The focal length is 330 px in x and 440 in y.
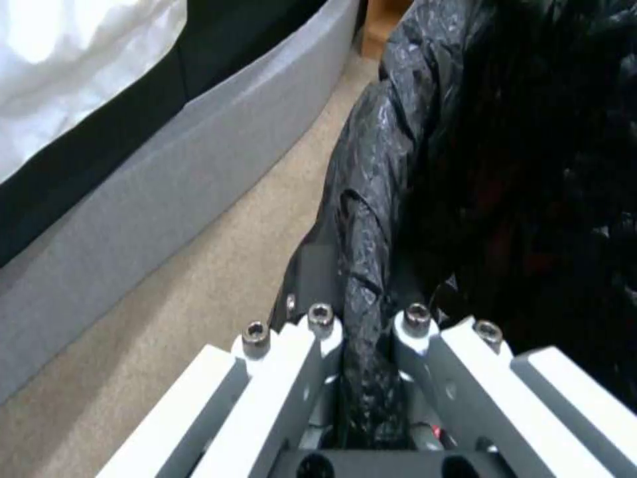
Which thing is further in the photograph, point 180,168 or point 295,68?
point 295,68

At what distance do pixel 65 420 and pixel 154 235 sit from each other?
23.1 cm

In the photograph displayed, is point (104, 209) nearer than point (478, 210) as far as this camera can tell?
No

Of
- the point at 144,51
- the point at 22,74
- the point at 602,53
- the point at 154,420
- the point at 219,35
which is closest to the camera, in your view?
the point at 154,420

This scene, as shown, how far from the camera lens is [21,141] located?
0.946ft

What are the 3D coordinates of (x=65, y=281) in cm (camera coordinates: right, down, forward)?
(-35.0, 4.4, 43.6)

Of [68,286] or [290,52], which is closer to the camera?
[68,286]

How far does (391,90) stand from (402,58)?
1.6 cm

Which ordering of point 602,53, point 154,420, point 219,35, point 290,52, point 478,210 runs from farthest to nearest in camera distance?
point 290,52
point 219,35
point 478,210
point 602,53
point 154,420

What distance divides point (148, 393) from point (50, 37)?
0.37 m

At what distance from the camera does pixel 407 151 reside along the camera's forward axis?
0.14 metres

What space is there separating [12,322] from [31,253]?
3.10 inches

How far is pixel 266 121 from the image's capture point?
2.183ft

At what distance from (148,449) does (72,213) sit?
0.45 meters

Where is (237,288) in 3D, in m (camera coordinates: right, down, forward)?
(-0.149, 0.068, 0.584)

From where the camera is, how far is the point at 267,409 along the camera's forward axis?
0.07 m

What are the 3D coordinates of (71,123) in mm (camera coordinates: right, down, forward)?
(-252, -87, 321)

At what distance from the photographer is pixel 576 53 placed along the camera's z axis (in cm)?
16.4

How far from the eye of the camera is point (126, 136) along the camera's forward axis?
1.417 feet

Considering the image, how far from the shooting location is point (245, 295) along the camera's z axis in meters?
0.58

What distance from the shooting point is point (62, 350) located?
489 mm

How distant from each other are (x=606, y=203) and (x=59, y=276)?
568 millimetres

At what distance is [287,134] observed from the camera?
0.75 m
